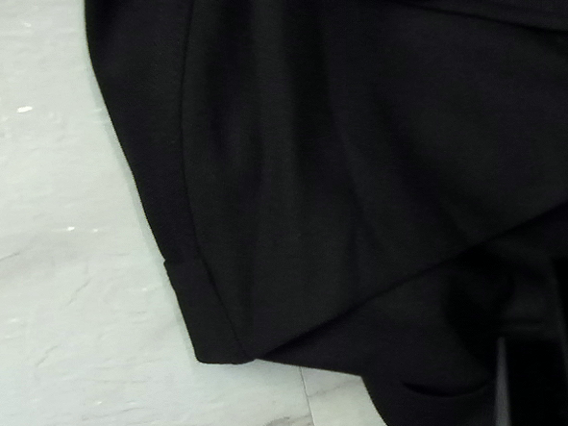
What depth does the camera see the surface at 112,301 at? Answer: The camera is 33.8 centimeters from the surface at 112,301.
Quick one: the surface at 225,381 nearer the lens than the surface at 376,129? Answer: No.
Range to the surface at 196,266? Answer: Roughly 31.4 centimeters from the viewpoint.
